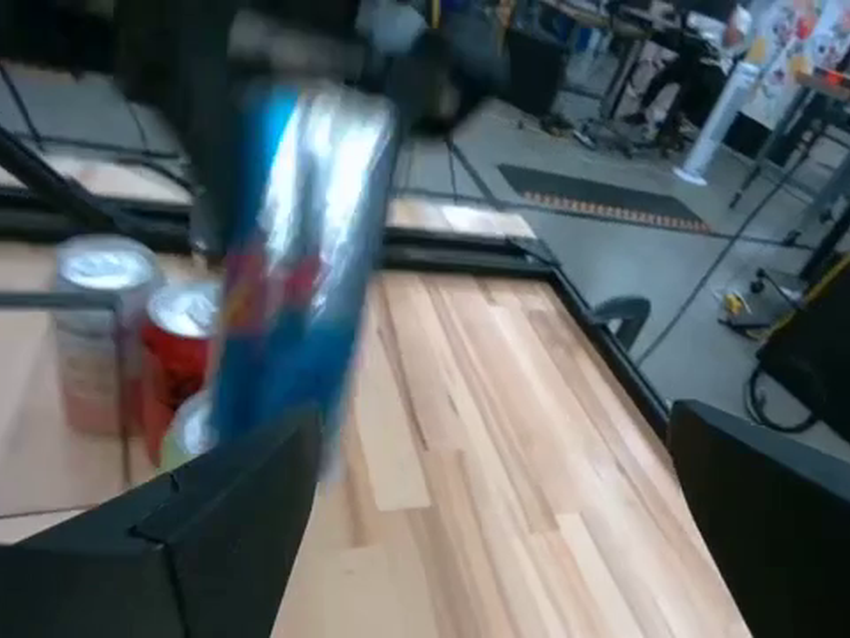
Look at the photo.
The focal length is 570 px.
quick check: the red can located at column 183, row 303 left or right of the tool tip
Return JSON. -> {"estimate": "left"}
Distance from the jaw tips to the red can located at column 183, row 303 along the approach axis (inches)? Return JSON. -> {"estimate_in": 8.7}
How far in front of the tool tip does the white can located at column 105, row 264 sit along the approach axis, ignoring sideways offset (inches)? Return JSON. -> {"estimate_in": 9.4}
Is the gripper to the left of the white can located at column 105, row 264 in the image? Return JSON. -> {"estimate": false}
